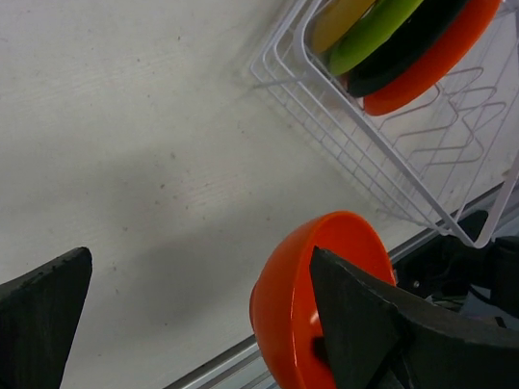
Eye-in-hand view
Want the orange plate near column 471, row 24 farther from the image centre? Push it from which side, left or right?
left
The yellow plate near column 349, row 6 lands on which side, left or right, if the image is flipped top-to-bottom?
right
